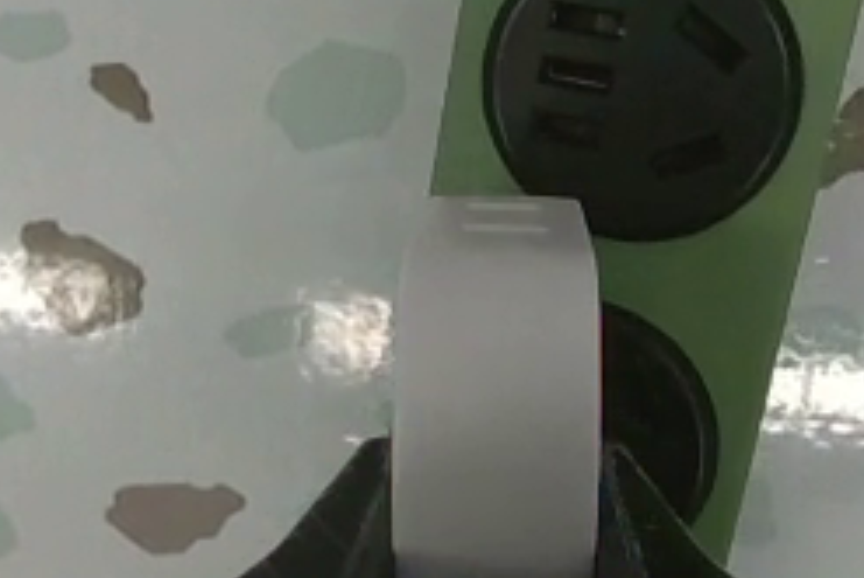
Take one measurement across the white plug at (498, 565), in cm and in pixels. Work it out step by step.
Physical span: about 1.7 cm
Edges: (397, 565), (592, 565)
Span in the image = 592 - 397 = 195 px
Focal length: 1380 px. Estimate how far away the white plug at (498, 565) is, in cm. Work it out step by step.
Distance from the camera = focal length * physical span / span in the image = 1380 * 1.7 / 195 = 12.0 cm
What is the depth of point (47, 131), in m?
0.195
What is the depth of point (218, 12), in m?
0.190
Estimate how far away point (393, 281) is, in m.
0.199
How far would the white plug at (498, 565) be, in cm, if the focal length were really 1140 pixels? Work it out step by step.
Distance from the camera = focal length * physical span / span in the image = 1140 * 1.7 / 195 = 9.9 cm
